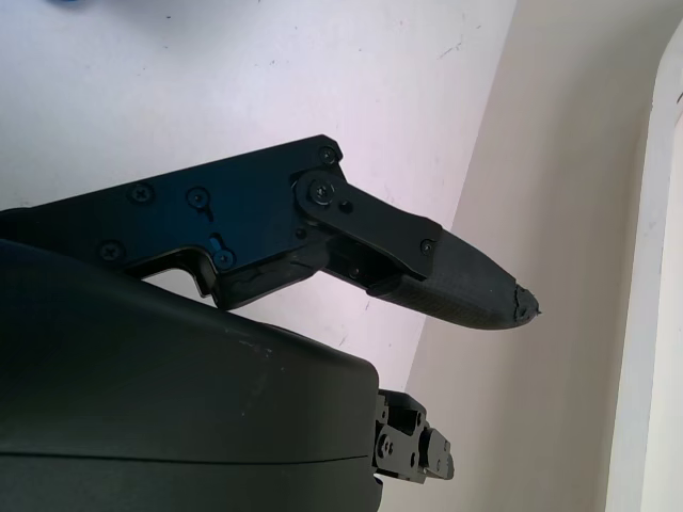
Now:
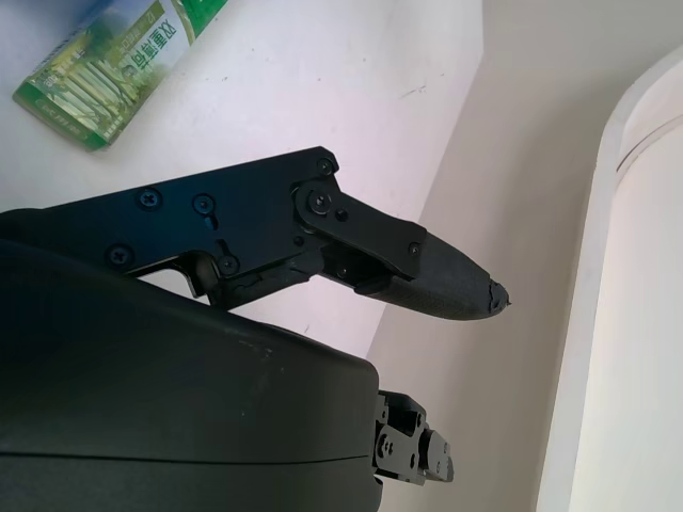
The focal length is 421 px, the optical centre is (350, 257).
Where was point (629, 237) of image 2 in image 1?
out of view
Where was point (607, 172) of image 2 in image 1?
[666, 107]
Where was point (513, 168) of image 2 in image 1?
[558, 118]
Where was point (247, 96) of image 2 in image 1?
[294, 77]
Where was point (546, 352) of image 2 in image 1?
[608, 308]
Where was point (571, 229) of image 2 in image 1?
[626, 177]
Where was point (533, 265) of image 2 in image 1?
[587, 218]
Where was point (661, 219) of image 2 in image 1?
out of view
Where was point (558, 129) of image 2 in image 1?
[605, 70]
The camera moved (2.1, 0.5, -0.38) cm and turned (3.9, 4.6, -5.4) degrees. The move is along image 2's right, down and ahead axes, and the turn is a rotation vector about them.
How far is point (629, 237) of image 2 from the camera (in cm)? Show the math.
Same point in image 1: out of view, so can't triangulate
Depth ≈ 79.7 cm
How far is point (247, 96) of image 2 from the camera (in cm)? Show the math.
Same point in image 1: (294, 77)
Lens distortion: small
With the camera's turn undone = (294, 77) rotated by (-3.9, -4.6, 5.4) degrees = (277, 102)
Parallax in x = 277 - 247 = 30 px
Pixels from centre = 277 - 350 = -73 px
Depth = (focal length · move right - pixels from centre · move ahead) / parallax = (421 · 2.1 - (-73) · (-0.38)) / 30 = (884.1 - 27.74) / 30 = 856.36 / 30 = 28.5 cm
